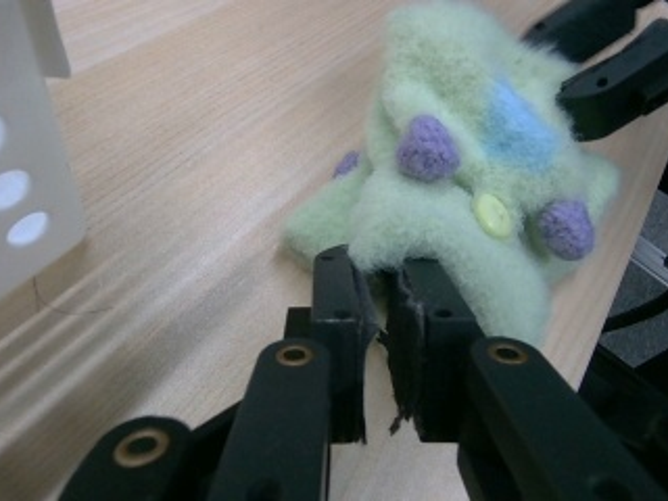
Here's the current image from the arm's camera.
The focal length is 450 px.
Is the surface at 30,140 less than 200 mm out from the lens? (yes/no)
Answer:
yes
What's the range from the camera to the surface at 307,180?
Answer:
155 mm
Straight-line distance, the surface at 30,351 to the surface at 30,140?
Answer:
54 mm
